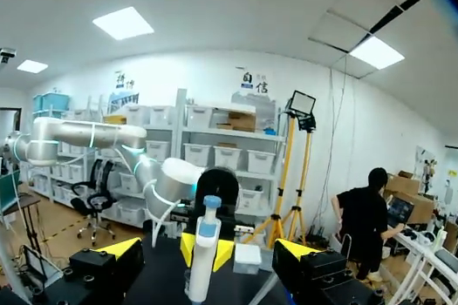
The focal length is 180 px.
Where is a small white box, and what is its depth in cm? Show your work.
Position in the image: (197, 153)
Edge pixels: (185, 154), (208, 156)
Size in the image = √((208 − 185)² + (156 − 154)²) = 23 px
Real size ≈ 24.5 cm
Distance from the camera = focal length × real size / size in the image = 180 × 24.5 / 23 = 191.7 cm
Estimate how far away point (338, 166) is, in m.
2.209
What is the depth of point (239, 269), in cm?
65.7
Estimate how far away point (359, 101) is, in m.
1.984
